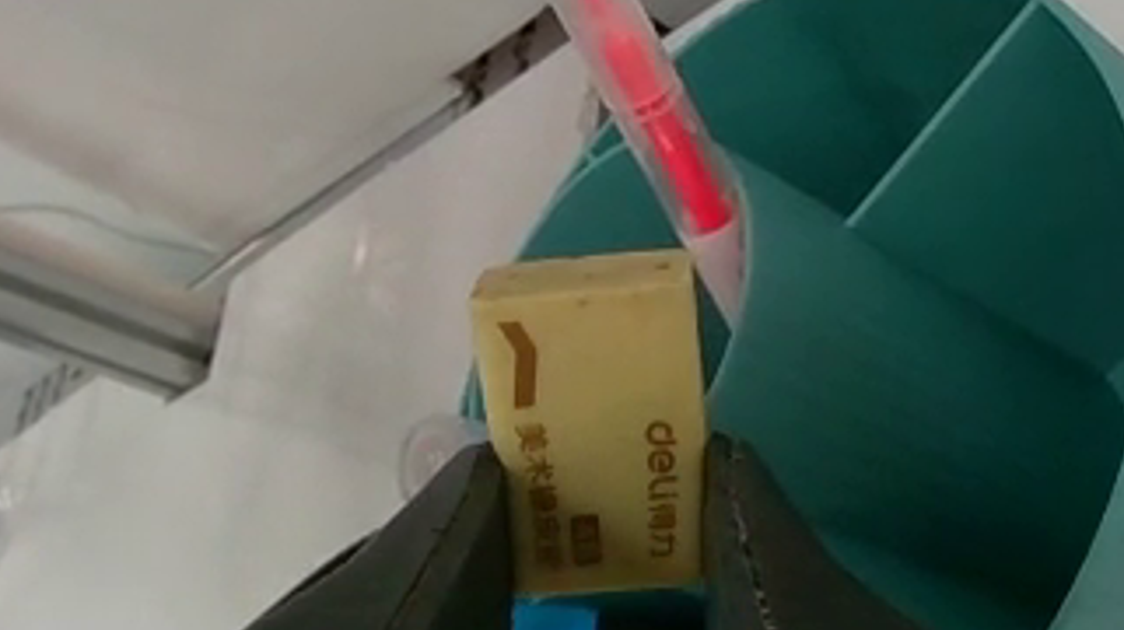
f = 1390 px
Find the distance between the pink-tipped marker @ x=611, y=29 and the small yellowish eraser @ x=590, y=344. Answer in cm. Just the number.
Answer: 5.0
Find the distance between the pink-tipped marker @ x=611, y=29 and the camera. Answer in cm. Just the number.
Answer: 17.0
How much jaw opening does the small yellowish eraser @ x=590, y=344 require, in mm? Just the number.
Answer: 21
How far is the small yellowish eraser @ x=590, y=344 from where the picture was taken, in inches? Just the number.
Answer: 5.4
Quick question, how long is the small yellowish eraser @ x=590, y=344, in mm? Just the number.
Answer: 34
